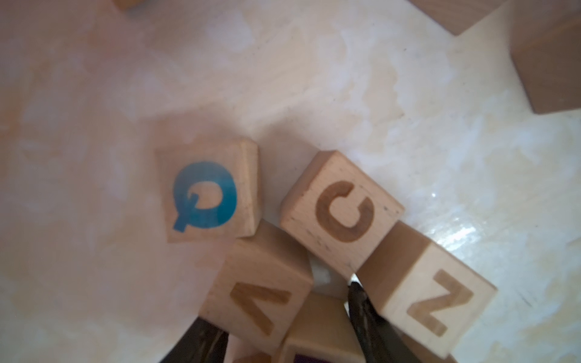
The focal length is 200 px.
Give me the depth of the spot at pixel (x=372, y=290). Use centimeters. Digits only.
7.5
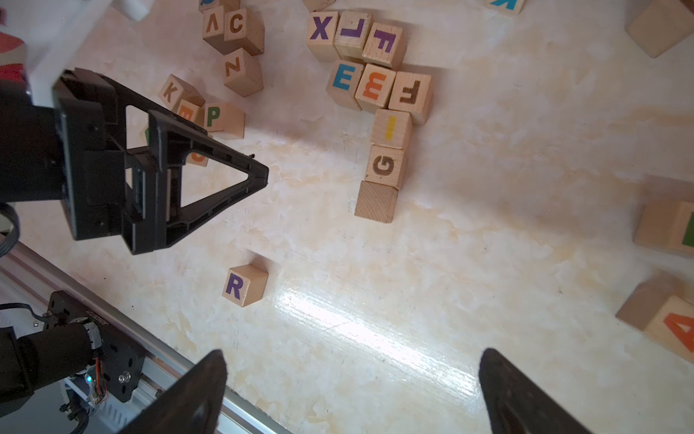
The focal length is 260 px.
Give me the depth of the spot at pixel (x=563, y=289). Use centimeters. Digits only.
20.6
